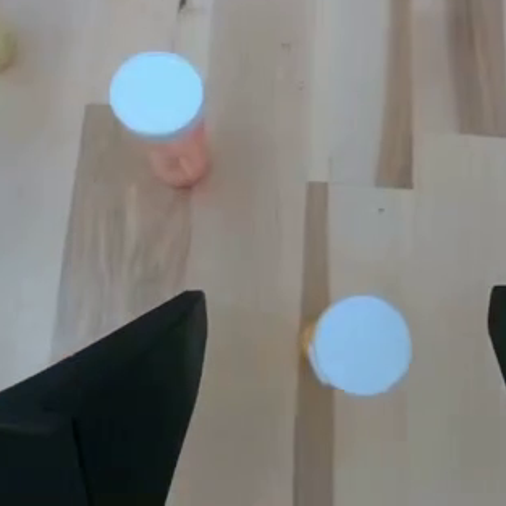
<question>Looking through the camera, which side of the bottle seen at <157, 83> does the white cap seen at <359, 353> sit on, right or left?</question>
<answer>right</answer>
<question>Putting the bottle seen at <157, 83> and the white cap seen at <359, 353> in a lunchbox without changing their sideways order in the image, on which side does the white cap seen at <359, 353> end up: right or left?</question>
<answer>right</answer>
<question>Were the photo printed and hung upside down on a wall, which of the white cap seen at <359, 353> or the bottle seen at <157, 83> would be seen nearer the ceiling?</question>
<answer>the white cap</answer>
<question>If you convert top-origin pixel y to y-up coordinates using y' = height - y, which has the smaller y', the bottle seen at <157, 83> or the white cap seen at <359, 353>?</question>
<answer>the white cap</answer>
